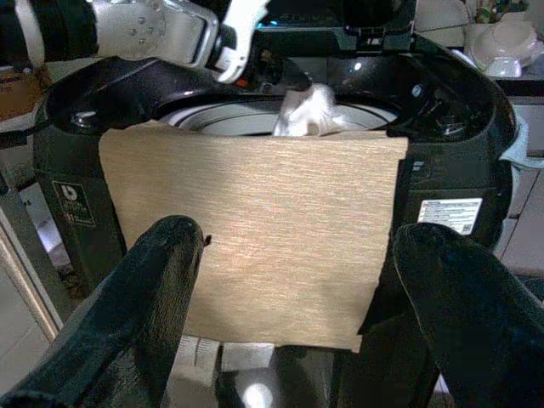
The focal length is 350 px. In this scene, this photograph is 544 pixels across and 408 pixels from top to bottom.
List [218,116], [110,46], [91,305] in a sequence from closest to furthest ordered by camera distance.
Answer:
[91,305], [110,46], [218,116]

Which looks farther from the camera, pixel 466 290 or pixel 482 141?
pixel 482 141

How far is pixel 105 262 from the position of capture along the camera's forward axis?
1.392ft

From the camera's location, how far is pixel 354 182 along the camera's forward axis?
324 mm

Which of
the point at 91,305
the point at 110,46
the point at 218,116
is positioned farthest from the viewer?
the point at 218,116

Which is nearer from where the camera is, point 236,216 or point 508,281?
point 508,281

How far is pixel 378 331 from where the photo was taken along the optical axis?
413mm

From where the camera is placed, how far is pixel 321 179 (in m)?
0.326

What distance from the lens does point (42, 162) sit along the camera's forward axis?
38.4cm

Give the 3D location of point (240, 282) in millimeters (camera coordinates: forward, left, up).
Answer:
(383, 35, -92)

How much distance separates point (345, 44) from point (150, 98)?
0.340 m

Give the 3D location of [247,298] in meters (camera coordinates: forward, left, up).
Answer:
(0.392, 0.028, -0.112)

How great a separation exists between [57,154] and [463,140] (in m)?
0.416

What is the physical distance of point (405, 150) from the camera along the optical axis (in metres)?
0.311

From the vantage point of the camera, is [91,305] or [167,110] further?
[167,110]

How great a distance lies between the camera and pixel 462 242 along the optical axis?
0.261 feet

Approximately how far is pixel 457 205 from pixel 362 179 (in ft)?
0.337

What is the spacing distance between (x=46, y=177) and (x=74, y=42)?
0.205m

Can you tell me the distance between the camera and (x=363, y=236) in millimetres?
345

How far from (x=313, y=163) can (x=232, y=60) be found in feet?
0.433

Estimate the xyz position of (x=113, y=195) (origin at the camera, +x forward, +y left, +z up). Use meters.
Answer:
(0.370, 0.171, 0.005)

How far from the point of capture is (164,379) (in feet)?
0.238

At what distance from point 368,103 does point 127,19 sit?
17.31 inches
